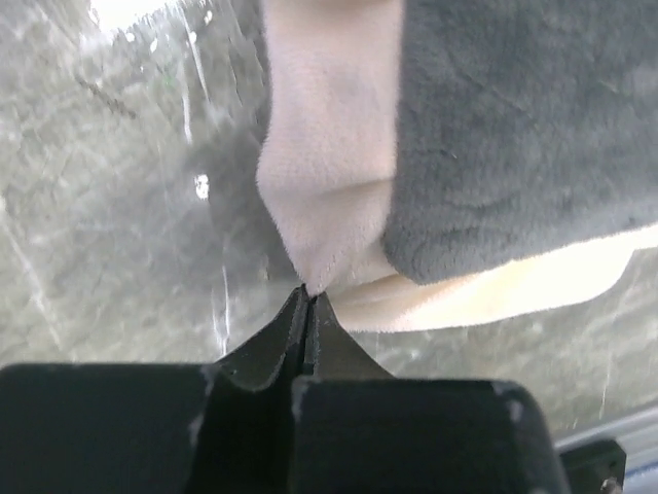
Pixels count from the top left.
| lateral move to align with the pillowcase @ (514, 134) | 7 centimetres right |
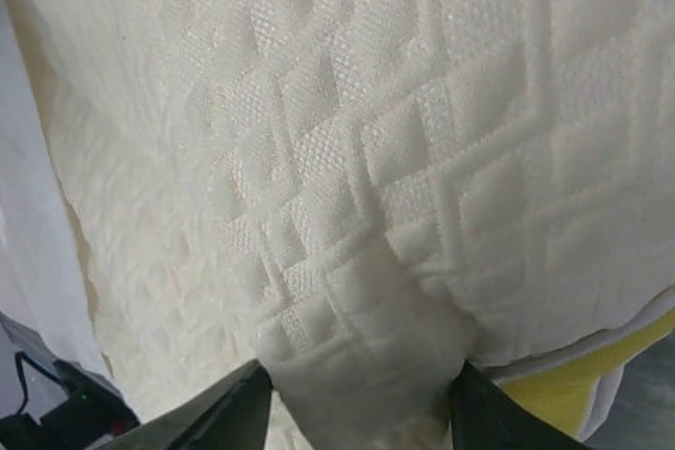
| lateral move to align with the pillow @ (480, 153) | 2 centimetres right |
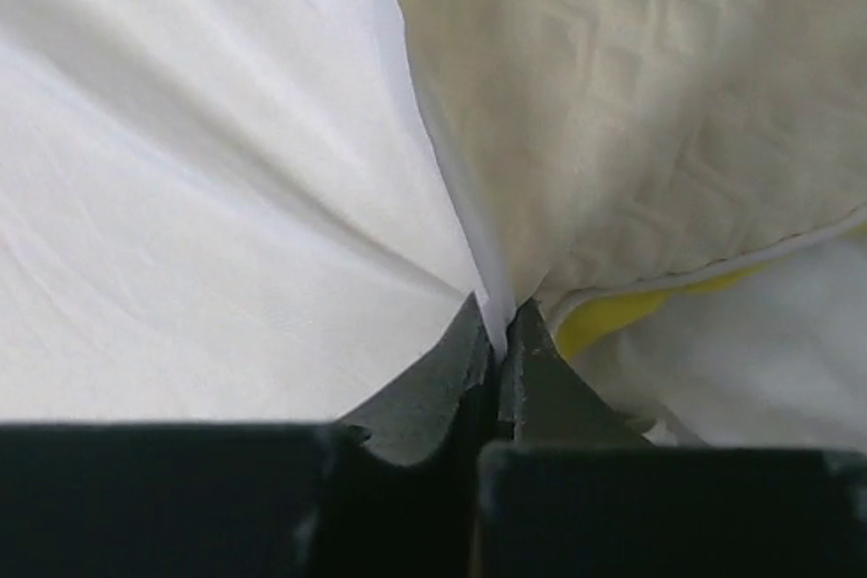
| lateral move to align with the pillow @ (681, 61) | 4 centimetres right |
